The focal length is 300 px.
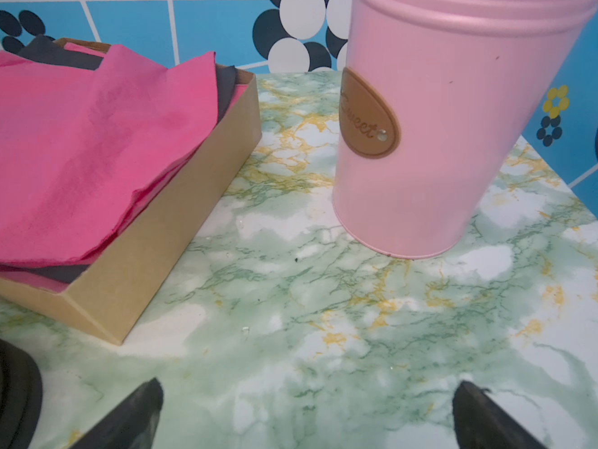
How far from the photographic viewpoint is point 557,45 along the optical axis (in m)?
0.116

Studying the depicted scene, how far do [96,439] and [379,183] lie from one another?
0.506 feet

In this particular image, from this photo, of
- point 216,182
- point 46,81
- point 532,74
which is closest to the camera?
point 532,74

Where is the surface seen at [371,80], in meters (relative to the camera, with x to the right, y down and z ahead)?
(0.035, -0.065, 0.144)

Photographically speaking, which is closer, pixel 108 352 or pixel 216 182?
pixel 108 352

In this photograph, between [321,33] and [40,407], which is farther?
[321,33]

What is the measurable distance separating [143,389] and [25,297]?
0.345 ft

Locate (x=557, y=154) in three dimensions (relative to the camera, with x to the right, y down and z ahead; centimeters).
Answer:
(28.9, -7.4, 33.2)

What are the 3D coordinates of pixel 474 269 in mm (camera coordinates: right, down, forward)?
(120, 29, 204)

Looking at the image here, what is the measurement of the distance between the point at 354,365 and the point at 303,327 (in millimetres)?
34

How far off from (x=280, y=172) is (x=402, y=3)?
0.162 metres

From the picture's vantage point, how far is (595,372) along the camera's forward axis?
0.532 feet

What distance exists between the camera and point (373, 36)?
0.439 feet

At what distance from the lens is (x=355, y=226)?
0.696ft

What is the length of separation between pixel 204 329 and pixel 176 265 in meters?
0.050

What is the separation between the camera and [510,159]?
0.908 feet

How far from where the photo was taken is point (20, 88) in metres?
0.248

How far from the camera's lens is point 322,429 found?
0.485 ft

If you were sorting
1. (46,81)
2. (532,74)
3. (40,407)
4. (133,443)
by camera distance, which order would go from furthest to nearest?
(46,81) → (40,407) → (532,74) → (133,443)

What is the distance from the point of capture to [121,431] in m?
0.077

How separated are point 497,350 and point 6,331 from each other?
0.282 m

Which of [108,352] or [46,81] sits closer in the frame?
[108,352]

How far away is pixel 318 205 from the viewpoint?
0.788 ft
